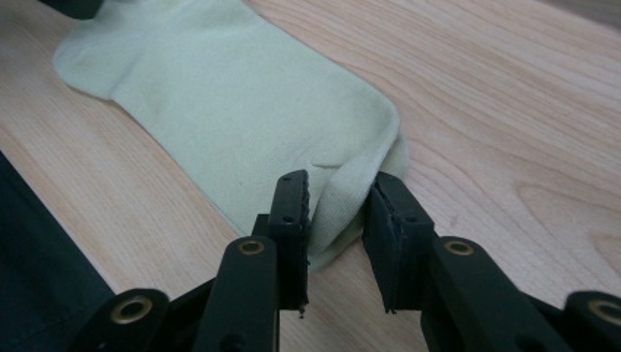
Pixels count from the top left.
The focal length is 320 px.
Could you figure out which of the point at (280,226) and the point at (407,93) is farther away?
Probably the point at (407,93).
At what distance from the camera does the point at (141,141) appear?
The camera is 0.149 m from the point at (141,141).
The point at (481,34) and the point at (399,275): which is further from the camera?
The point at (481,34) lies farther out.
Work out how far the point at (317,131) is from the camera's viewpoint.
That's 0.135 m.
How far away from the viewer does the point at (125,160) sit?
Around 0.147 m.
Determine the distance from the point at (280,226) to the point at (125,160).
Best guess: 0.110 m.
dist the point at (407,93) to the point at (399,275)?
Roughly 0.086 m in a straight line.
